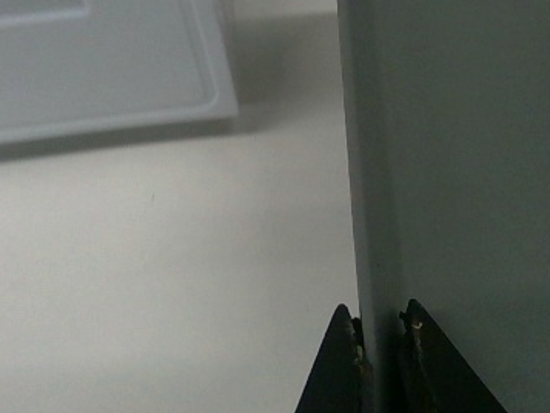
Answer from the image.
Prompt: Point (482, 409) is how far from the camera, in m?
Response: ~0.074 m

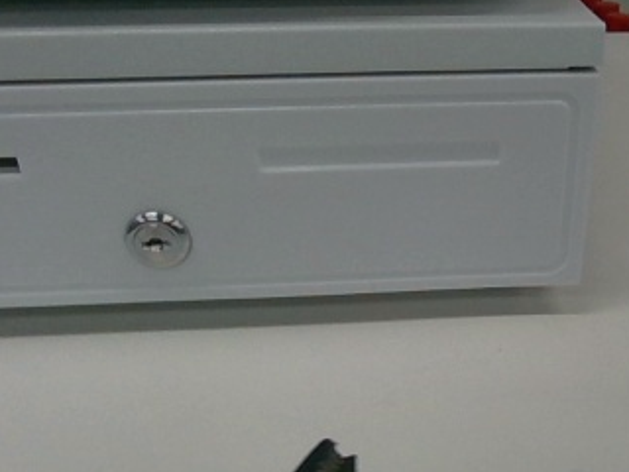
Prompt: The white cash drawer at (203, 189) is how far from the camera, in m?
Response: ~0.281 m

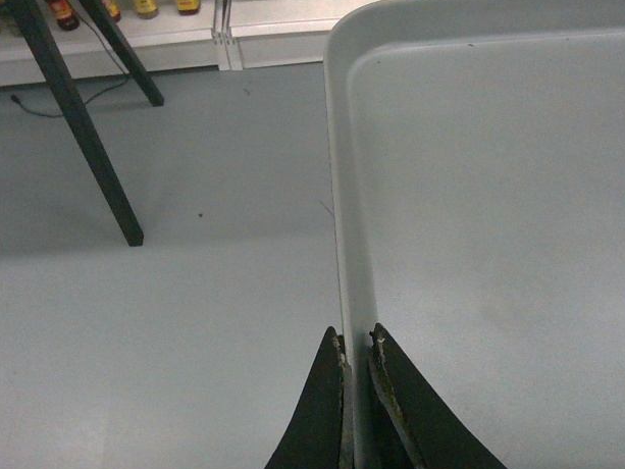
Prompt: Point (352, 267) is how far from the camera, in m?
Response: ~0.114 m

